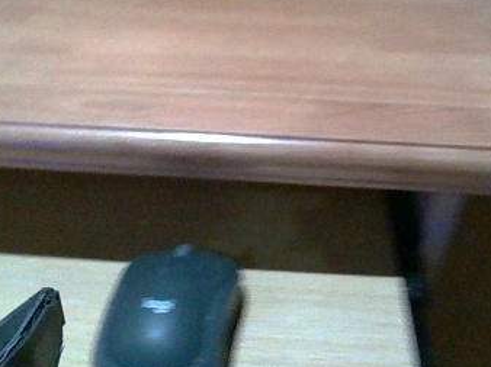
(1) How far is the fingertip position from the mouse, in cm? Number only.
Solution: 15.3
